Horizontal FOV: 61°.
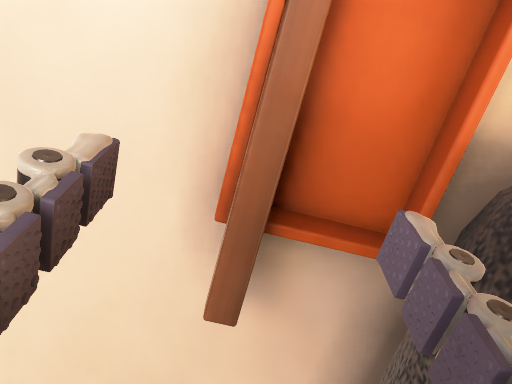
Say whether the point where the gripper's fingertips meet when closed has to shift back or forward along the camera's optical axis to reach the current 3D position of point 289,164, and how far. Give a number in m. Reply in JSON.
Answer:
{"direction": "forward", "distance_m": 0.109}

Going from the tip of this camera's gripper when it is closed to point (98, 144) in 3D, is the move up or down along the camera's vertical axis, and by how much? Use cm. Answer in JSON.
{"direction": "up", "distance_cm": 2.2}

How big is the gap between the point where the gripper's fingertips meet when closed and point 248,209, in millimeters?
79

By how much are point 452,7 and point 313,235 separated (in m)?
0.140

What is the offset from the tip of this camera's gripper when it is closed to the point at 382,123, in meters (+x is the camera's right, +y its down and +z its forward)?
(0.072, -0.046, 0.096)

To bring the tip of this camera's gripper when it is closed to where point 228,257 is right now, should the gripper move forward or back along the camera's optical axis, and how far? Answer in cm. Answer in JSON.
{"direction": "forward", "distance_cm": 8.8}

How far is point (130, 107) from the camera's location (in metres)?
0.254

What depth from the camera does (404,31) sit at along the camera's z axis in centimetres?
22.5

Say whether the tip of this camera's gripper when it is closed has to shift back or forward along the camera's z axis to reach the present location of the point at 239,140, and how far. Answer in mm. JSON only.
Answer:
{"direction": "forward", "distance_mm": 80}

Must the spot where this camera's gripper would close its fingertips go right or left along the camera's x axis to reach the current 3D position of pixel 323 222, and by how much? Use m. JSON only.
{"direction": "right", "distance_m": 0.042}

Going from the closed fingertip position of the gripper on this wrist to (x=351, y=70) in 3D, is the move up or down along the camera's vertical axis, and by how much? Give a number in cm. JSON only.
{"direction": "up", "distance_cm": 7.2}

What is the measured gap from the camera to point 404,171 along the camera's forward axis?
25.8 centimetres

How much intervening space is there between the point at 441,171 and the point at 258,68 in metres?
0.113

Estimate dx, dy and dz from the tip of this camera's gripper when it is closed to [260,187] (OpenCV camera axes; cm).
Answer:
(0.3, -0.9, 7.6)

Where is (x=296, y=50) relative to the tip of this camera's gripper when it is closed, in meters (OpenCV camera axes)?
(0.019, -0.074, 0.055)

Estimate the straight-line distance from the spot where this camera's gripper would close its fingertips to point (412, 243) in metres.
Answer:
0.052

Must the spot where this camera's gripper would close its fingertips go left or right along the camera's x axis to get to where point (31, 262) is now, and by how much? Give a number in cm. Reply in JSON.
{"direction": "left", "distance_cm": 5.1}

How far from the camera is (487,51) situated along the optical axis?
0.217 m

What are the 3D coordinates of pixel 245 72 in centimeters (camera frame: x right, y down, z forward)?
(-0.6, -6.7, 24.3)

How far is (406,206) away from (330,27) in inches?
4.54
